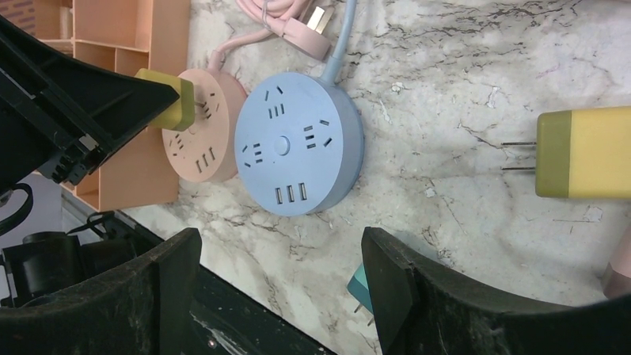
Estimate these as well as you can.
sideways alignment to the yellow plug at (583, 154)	Right: 135mm.
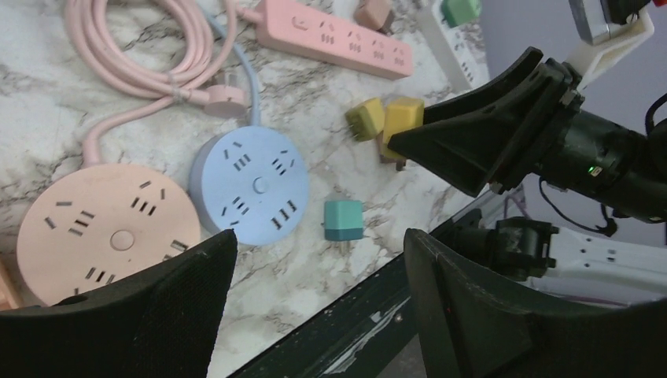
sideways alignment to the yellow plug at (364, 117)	Right: 43mm.
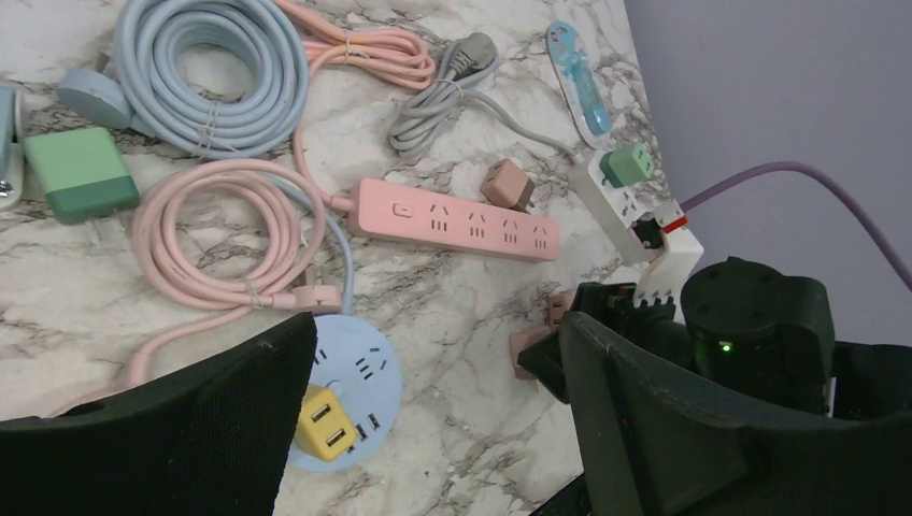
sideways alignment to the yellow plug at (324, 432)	Left: 73mm.
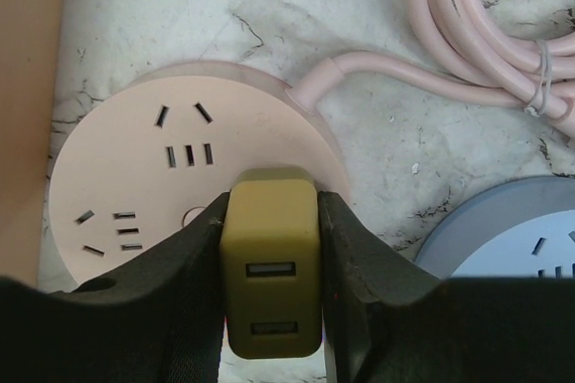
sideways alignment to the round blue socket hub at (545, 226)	Right: 96mm.
